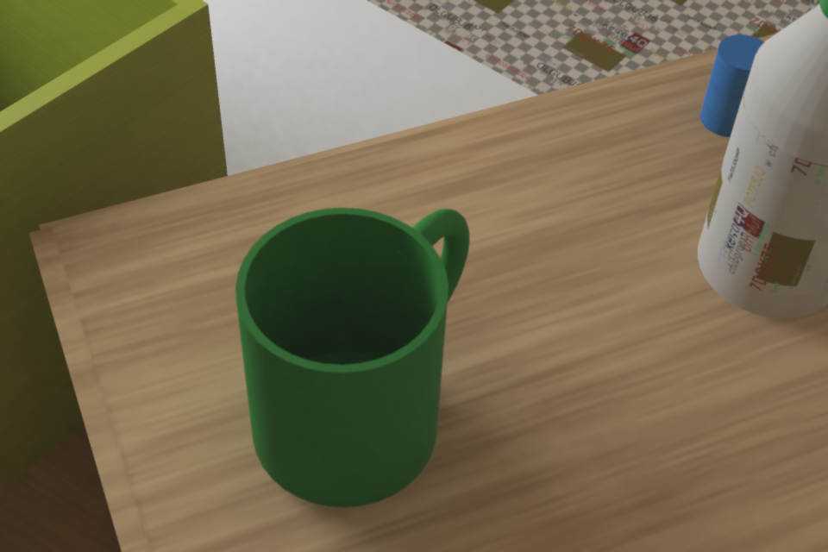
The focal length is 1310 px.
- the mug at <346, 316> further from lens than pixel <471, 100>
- No.
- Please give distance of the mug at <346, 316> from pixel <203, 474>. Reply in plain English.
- 79 millimetres or so.
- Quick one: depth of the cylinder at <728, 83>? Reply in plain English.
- It's 583 millimetres away.
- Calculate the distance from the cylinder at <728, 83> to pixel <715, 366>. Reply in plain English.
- About 138 millimetres apart.
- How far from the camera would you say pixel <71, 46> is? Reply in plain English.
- About 705 millimetres from the camera.
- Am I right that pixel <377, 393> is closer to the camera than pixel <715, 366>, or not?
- Yes.
